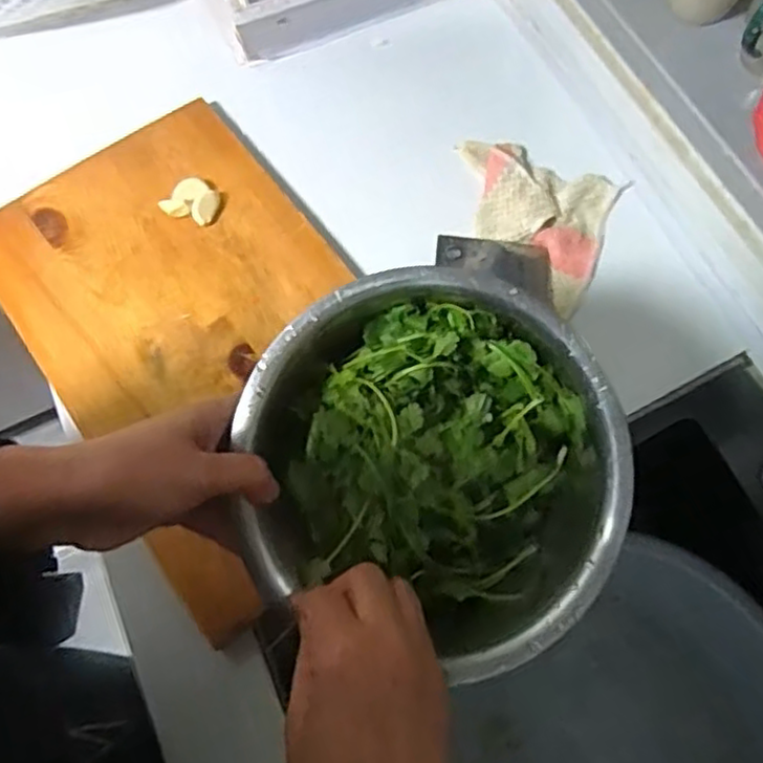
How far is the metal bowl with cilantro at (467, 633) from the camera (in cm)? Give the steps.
Endpoints: (459, 260), (459, 686)
Real span ≈ 25.0 cm
Span in the image = 686 - 260 = 426 px
Focal length ≈ 730 px
Depth = focal length * real span / span in the image = 730 * 25.0 / 426 = 42.8 cm
